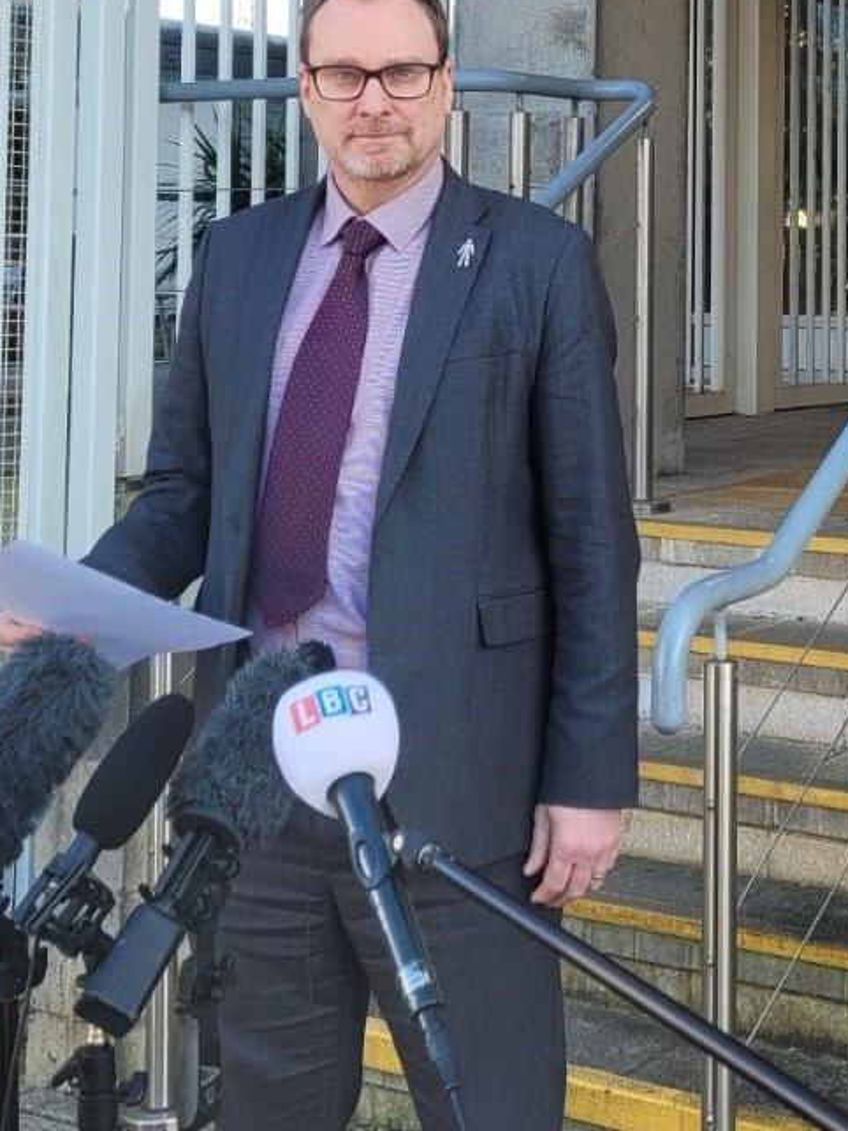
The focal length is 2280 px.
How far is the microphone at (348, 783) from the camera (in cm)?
168.8
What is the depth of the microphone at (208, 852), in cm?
177.4
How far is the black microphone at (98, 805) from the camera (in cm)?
184.2
